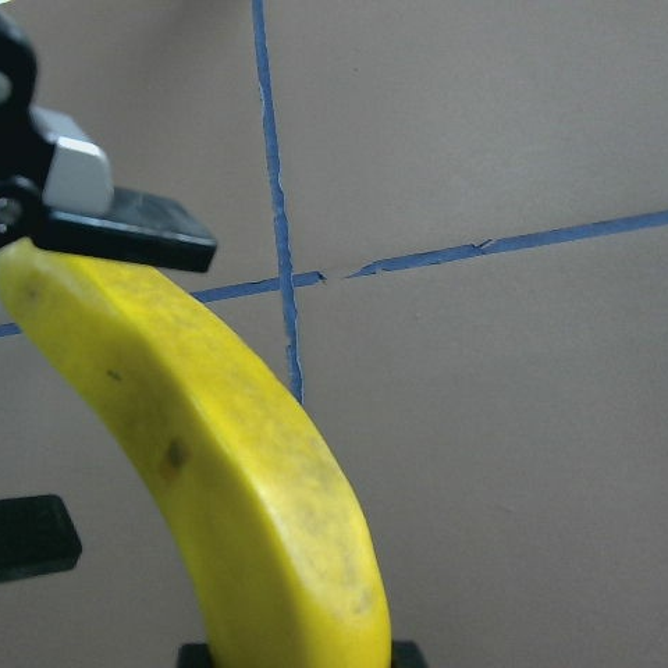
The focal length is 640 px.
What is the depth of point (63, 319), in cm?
15.5
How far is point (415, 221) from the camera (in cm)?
43.8
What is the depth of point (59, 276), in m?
0.156
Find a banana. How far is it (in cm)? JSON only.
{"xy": [245, 480], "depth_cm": 12.0}
